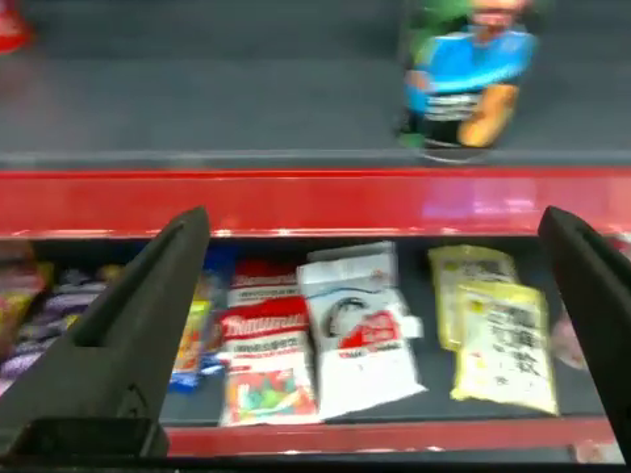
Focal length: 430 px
more remote of the surface at 420,174 and the dark patterned can at pixel 466,72: surface at 420,174
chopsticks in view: no
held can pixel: not visible
